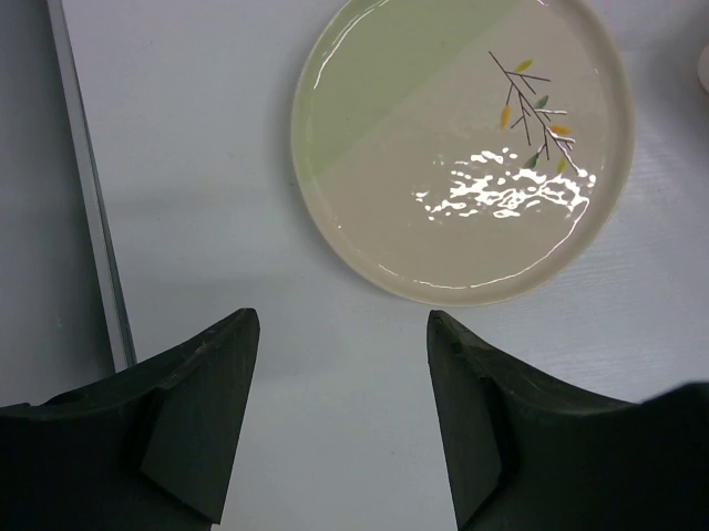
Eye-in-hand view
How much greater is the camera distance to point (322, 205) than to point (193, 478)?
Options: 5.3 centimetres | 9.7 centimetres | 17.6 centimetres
17.6 centimetres
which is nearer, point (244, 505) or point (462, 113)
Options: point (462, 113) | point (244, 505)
point (462, 113)
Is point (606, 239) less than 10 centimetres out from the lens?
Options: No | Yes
No
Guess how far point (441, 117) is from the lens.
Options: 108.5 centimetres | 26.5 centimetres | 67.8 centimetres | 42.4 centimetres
26.5 centimetres
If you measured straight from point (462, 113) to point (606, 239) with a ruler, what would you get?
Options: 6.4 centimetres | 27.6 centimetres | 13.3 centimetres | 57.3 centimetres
13.3 centimetres
